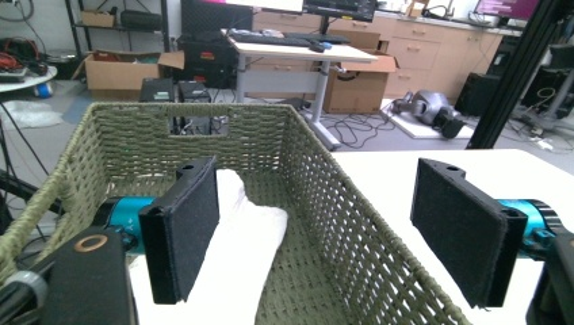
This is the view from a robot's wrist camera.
Which is at less depth: point (306,309) or point (312,241)? Answer: Point (306,309).
Would you say the basket at (339,203) lies more than 20 cm from where the camera is? Answer: Yes.
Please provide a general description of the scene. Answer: A green woven basket containing a white cloth stands in the foreground beside a white surface, with black gripper fingers on either side of the view. The background shows a cluttered workspace with a desk, cardboard boxes, wooden drawers, monitors and cables on the floor.
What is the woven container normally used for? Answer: Holding or storing items
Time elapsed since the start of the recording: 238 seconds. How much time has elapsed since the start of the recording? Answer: 238 seconds
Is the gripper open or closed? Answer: Open
Depth of the towel at (237,249) from the viewer? Answer: 32.6 cm.
